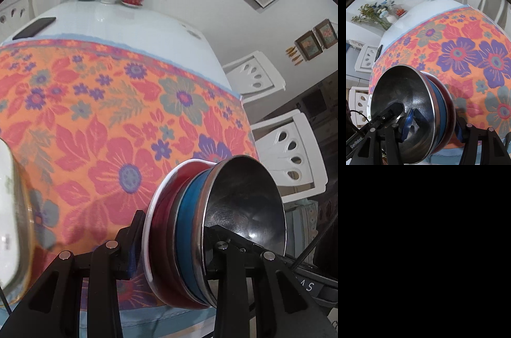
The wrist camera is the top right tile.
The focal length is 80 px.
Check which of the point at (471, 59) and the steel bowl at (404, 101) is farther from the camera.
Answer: The point at (471, 59).
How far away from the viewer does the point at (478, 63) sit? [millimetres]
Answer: 142 mm.
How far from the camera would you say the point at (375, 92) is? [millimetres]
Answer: 116 mm.
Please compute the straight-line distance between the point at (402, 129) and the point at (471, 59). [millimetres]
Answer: 183 mm.
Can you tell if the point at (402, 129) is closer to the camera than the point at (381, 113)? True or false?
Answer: True.
